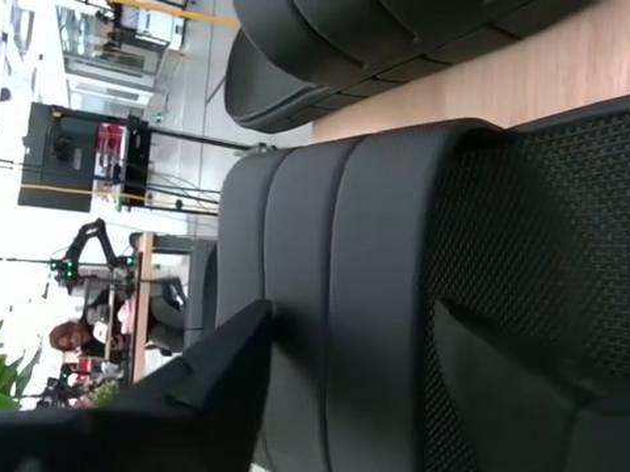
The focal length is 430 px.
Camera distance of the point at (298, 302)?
around 0.110 metres
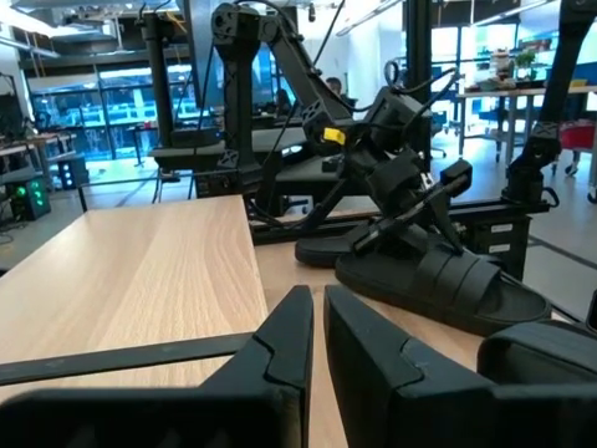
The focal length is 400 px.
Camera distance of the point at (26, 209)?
around 4.466 metres
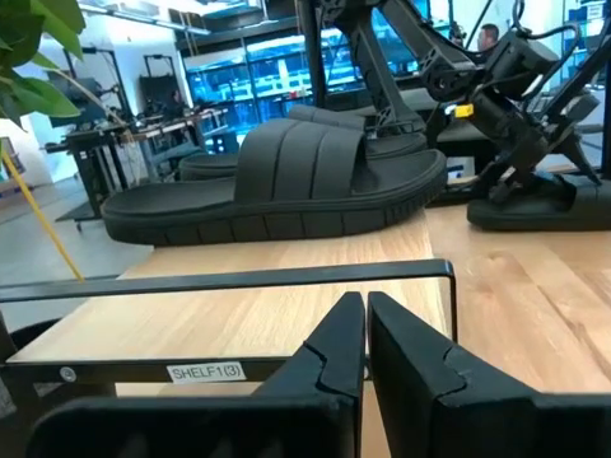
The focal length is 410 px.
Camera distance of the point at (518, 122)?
around 0.542 metres
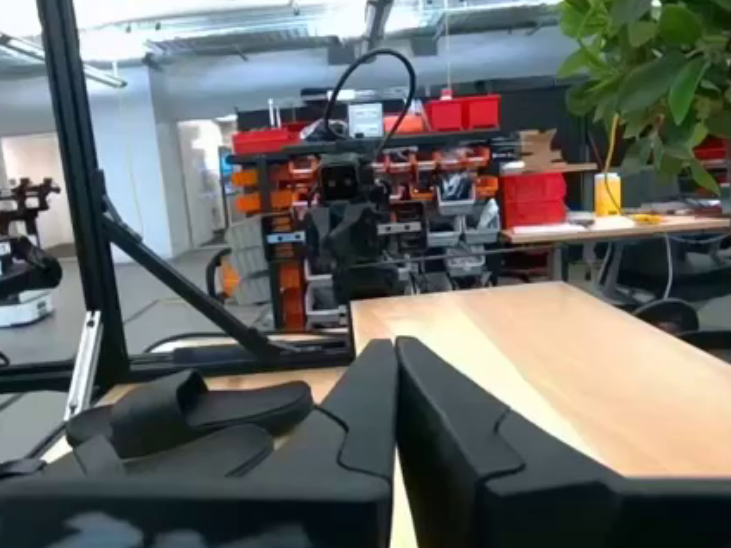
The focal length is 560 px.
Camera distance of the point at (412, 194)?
around 2.201 metres
